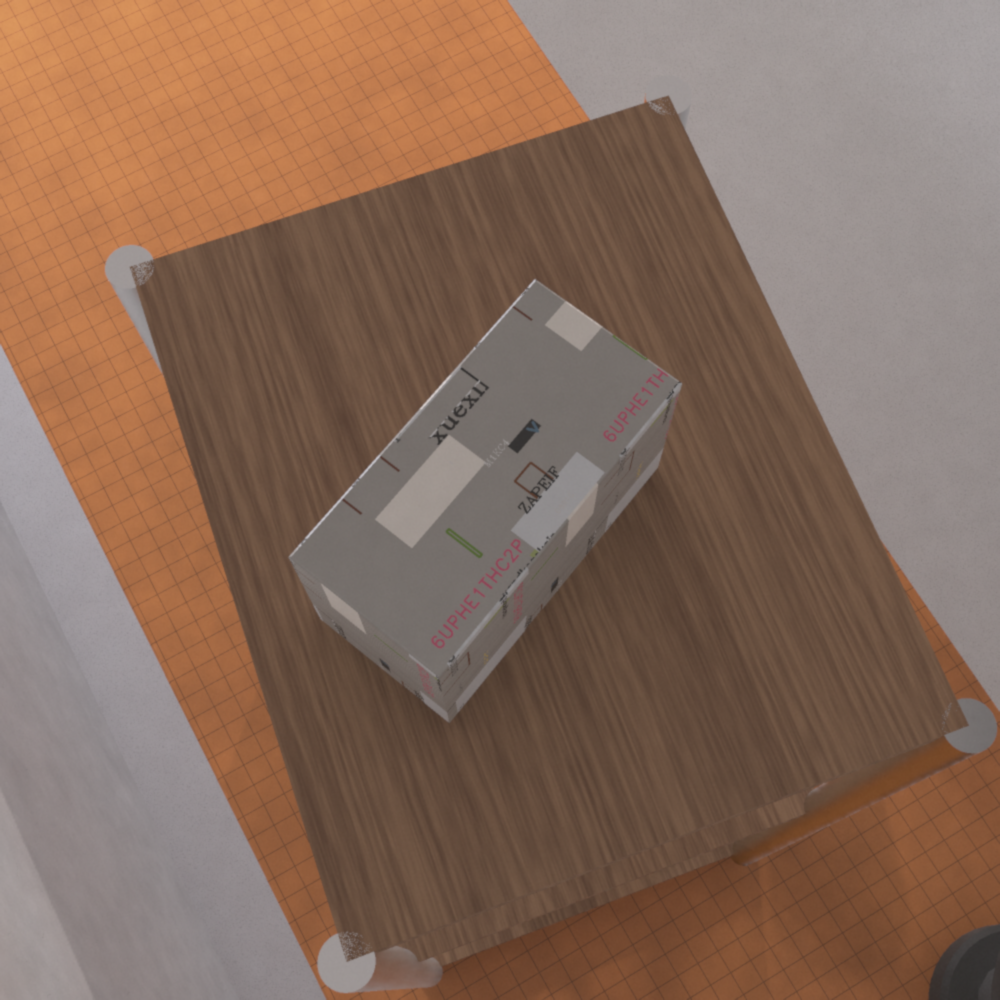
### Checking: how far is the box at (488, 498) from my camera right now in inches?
roughly 17.4 inches

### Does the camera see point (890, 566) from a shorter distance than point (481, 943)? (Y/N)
Y

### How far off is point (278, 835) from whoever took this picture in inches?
roughly 38.8 inches

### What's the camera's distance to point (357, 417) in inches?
roughly 21.2 inches

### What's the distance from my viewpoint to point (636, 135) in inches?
roughly 22.8 inches

